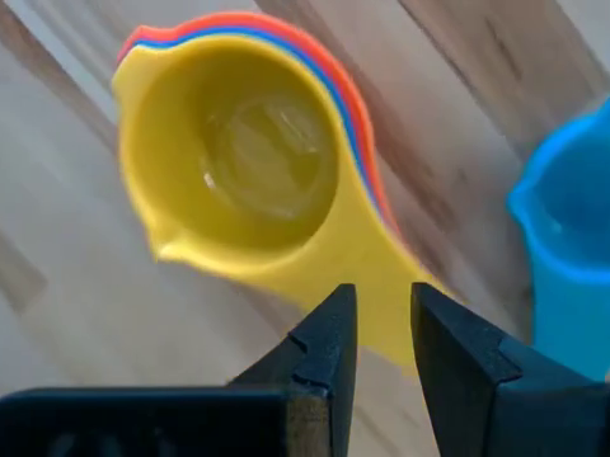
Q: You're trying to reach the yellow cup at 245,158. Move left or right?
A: Going by the photo, left.
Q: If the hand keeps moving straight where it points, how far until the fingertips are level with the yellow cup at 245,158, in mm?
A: Approx. 76 mm.
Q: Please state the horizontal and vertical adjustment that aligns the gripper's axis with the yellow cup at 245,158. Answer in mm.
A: You'd move 54 mm left and 24 mm up.
